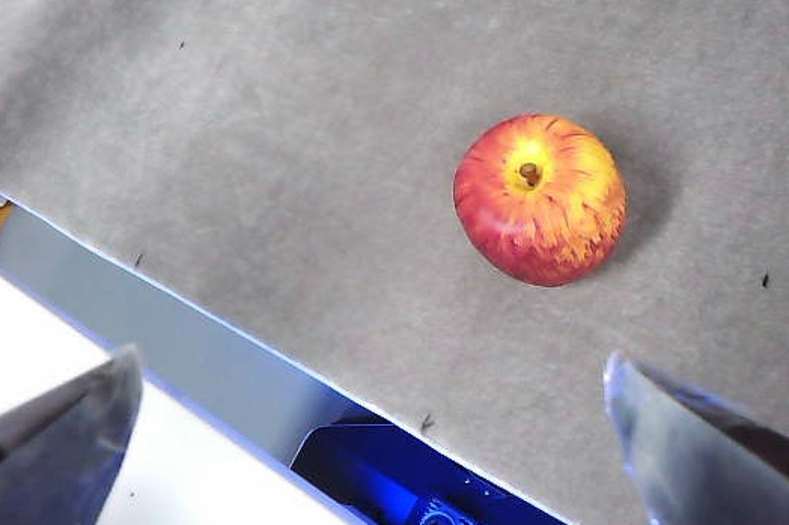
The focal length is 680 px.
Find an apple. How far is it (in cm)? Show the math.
Pixel: (541, 197)
Endpoints: (480, 136), (604, 261)
Size in the image = √((604 - 480)² + (261 - 136)²) = 176 px
Real size ≈ 7.5 cm
Distance = focal length · real size / size in the image = 680 · 7.5 / 176 = 29.0 cm
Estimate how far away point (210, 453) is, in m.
0.365
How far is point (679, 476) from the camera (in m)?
0.109
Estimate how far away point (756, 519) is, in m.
0.092
